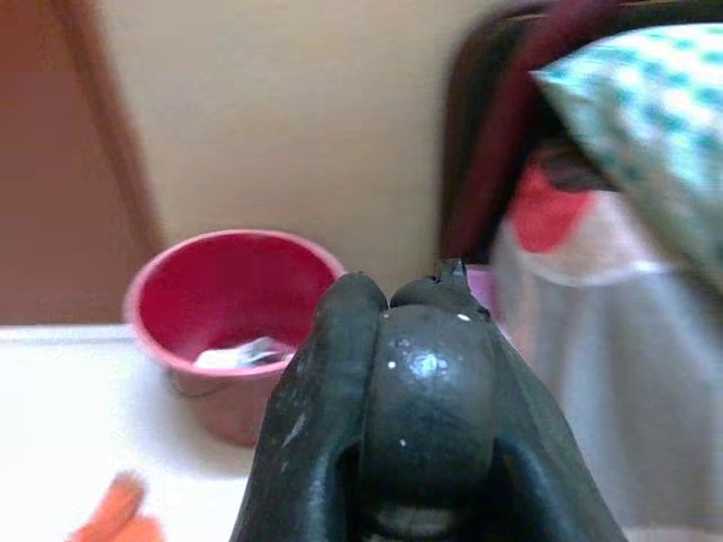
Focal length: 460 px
**Which is nearest the camera out of the spot at (149,202) and the spot at (251,113)?**
the spot at (251,113)

**How far does the spot at (571,162) sit from the spot at (149,202)?**
approx. 23.0 in

**What's the camera depth reading for the spot at (415,84)?**
approx. 23.2 in

**Looking at this photo, what's the depth of the spot at (155,219)?**
approx. 28.3 in

